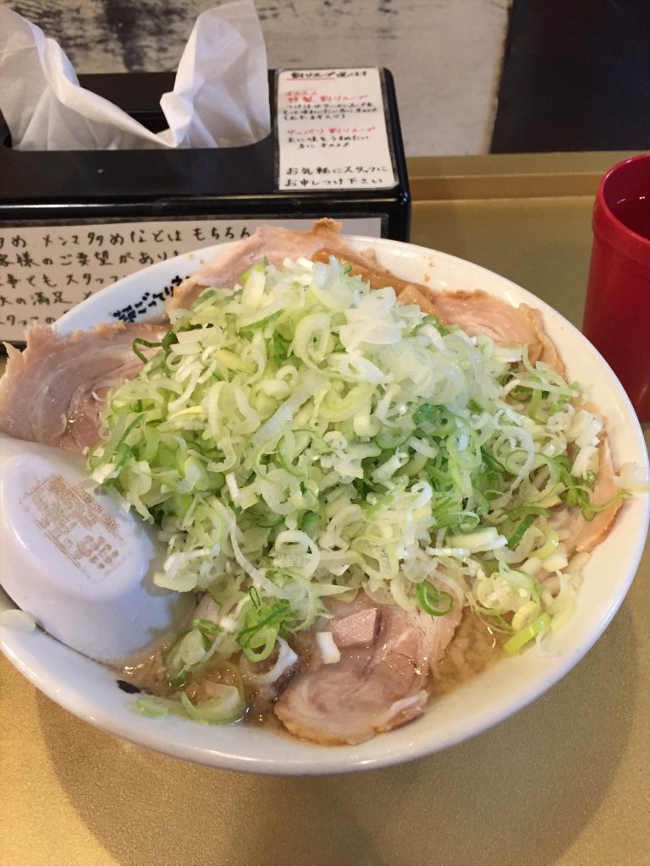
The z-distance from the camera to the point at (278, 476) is 13.2 inches.
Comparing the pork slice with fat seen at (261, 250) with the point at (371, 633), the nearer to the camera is the point at (371, 633).
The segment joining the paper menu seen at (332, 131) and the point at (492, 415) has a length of 7.3 inches.
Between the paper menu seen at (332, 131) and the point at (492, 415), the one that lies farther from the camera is the paper menu seen at (332, 131).
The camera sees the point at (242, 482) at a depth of 13.4 inches.
